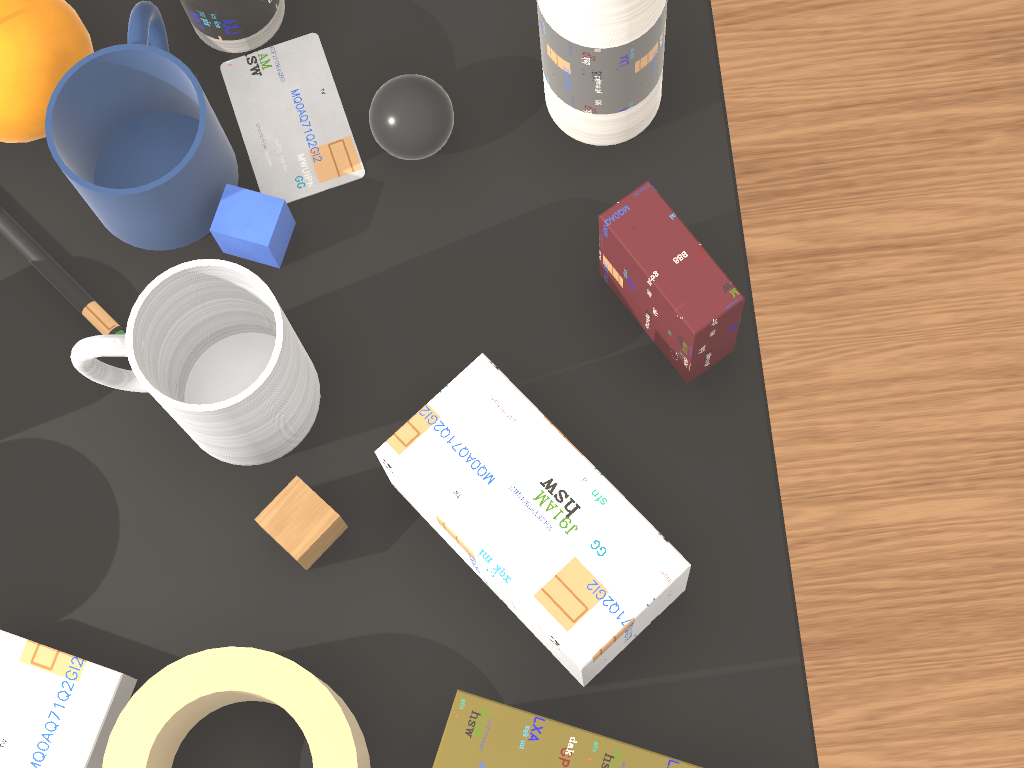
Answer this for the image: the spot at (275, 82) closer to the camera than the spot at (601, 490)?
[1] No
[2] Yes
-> 1
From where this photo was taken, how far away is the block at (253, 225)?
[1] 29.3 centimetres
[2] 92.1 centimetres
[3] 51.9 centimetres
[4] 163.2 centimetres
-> 2
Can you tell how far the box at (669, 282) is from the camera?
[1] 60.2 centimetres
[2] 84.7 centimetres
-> 2
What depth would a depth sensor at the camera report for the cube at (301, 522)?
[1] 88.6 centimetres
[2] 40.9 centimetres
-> 1
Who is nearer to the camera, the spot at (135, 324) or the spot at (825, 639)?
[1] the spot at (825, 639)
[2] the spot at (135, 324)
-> 2
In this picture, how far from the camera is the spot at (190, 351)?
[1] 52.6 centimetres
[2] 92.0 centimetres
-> 2
